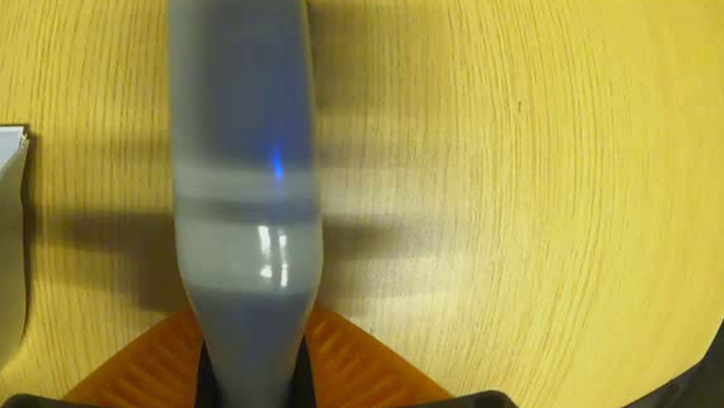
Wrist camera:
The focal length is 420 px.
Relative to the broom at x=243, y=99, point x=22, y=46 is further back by 3.8 cm.
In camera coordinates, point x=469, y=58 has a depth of 15.6 cm.
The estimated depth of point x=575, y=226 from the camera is 17.6 cm.
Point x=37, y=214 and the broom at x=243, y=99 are 12.2 cm apart.
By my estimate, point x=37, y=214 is 13.1 cm from the camera.
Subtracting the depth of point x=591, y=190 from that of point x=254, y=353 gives -8.3 cm.
